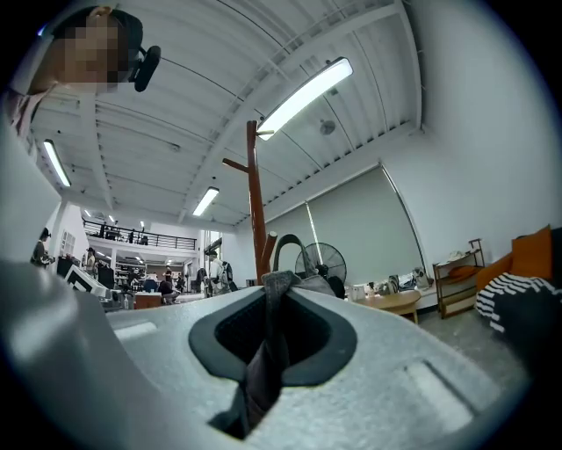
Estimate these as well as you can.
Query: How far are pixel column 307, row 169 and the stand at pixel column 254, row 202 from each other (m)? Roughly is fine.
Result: The distance is about 2.5 m.
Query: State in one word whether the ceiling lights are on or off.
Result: On
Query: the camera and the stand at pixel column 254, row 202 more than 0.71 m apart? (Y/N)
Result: N.
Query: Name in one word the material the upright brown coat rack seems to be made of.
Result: Wood
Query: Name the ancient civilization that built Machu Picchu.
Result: Machu Picchu was built by the Inca civilization.
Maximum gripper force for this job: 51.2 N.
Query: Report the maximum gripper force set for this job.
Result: The maximum gripper force is 51.2 N.
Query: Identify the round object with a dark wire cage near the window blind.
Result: A fan
